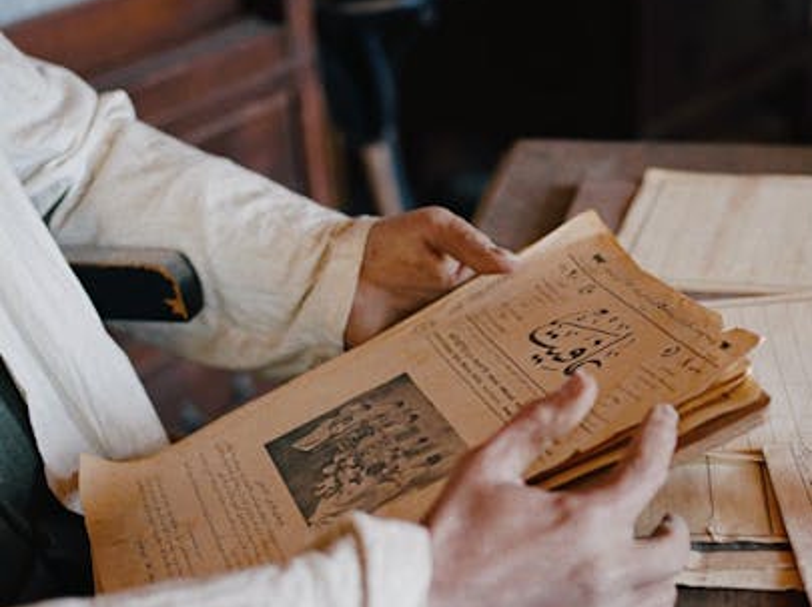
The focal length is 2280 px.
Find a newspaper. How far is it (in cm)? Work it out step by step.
Location: (424, 411)
Edge pixels: (93, 537), (706, 309)
Apparent size = √((706 − 93)² + (537 − 309)²) = 654 px
Real size ≈ 35.1 cm
Distance = focal length × real size ÷ apparent size = 2280 × 35.1 ÷ 654 = 122.4 cm
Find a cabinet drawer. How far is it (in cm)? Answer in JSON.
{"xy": [720, 31], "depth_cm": 321.1}
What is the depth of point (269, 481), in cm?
121.8
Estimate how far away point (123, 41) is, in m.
2.14
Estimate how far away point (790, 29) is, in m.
3.44
